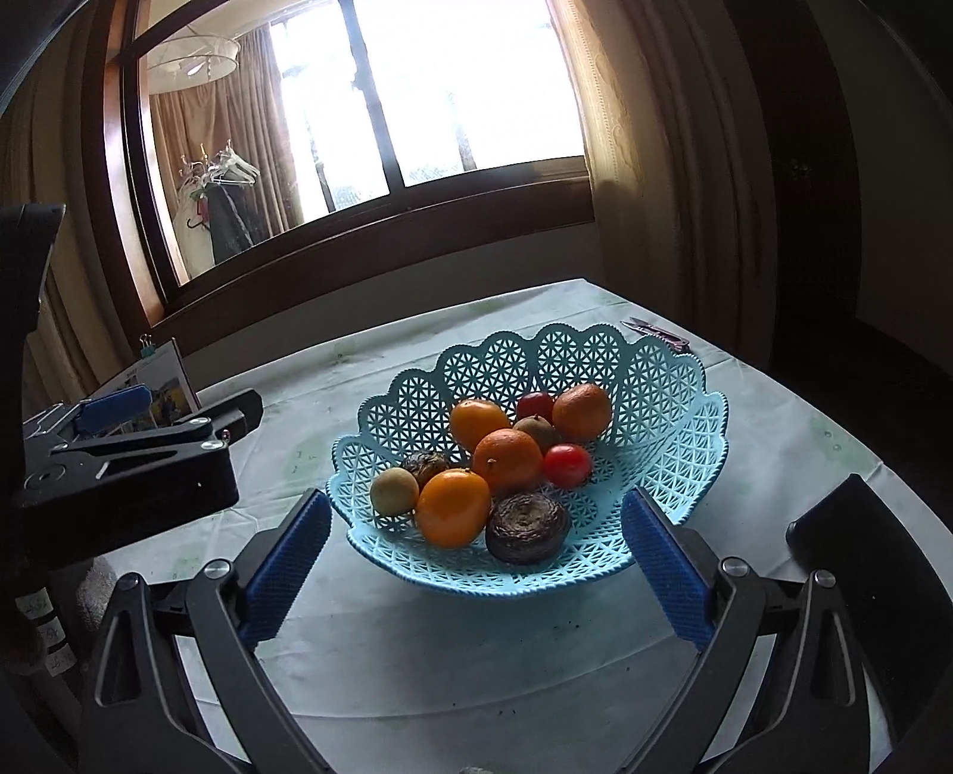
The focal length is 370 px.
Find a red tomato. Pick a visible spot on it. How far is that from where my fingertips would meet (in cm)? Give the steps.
Where the fingertips would meet: pixel (475, 492), depth: about 12.9 cm
Red tomato: pixel (566, 466), depth: about 19.0 cm
Forward = object depth - fingertip depth = 19.0 - 12.9 = 6.1 cm
Right of the fingertips: about 5.0 cm
Down from the fingertips: about 0.4 cm
Distance = sqrt(forward^2 + right^2 + down^2) = sqrt(6.1^2 + 5.0^2 + 0.4^2) = 7.9 cm
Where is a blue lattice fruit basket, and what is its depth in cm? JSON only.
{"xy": [672, 417], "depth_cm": 19.0}
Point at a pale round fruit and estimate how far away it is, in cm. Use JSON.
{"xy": [394, 492], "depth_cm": 17.6}
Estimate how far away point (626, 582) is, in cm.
14.4
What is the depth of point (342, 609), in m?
0.164
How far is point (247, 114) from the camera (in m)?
1.409
